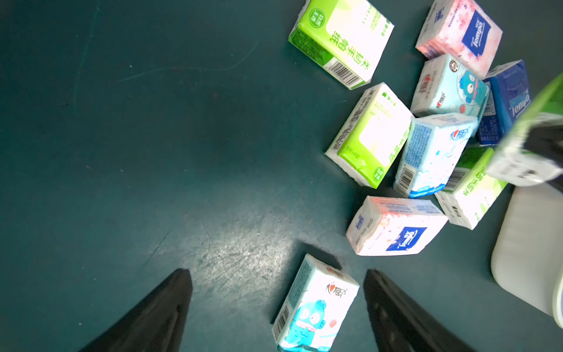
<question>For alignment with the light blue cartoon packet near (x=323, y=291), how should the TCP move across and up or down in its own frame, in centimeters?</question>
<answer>right 3.8, down 7.4</answer>
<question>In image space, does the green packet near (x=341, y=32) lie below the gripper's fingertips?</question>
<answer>no</answer>
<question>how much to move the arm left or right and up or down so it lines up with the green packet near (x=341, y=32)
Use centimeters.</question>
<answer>right 4.8, up 10.9</answer>
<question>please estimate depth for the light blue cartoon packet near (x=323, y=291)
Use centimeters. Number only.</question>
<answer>16.9</answer>
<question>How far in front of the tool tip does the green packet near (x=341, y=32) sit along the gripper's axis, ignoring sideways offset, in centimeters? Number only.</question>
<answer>11.9</answer>
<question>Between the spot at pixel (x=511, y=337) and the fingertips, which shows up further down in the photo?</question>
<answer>the spot at pixel (x=511, y=337)</answer>
